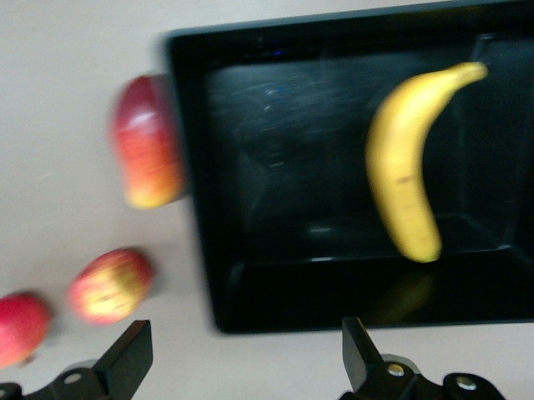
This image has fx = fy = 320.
Prompt: For an observer opposite the camera and looking at it, does the apple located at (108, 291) appear to the right of the banana?
Response: Yes.

Prompt: From the camera's view, if the gripper moved a little rightward, would the space between it and the banana get smaller or larger?
Response: Smaller.

Prompt: Which side border of the image, right or left, has more space between it and the apple?
Response: Right.

